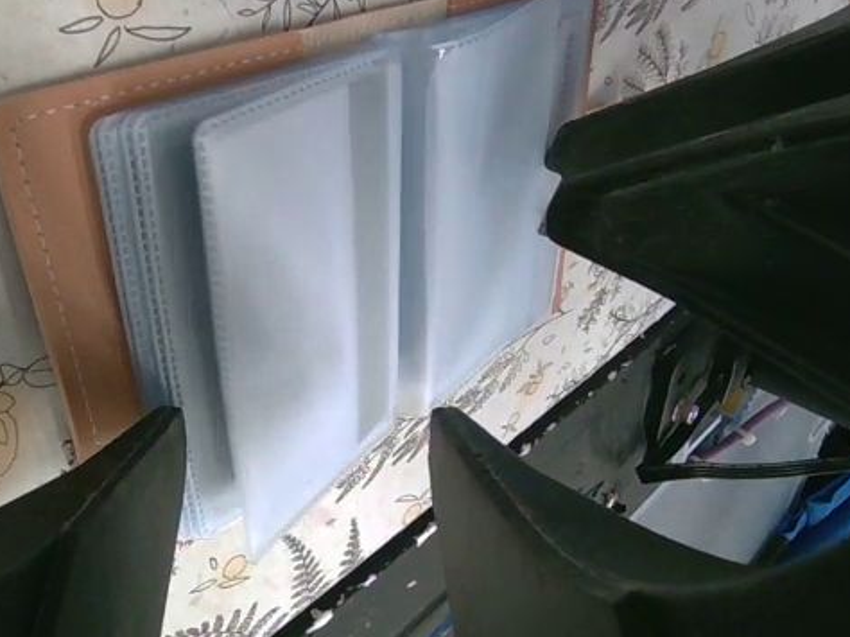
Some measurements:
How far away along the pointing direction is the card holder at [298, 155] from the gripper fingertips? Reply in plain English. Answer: It's 0.031 meters.
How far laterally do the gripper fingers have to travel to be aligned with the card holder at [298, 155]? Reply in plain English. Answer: About 0.002 meters to the left.
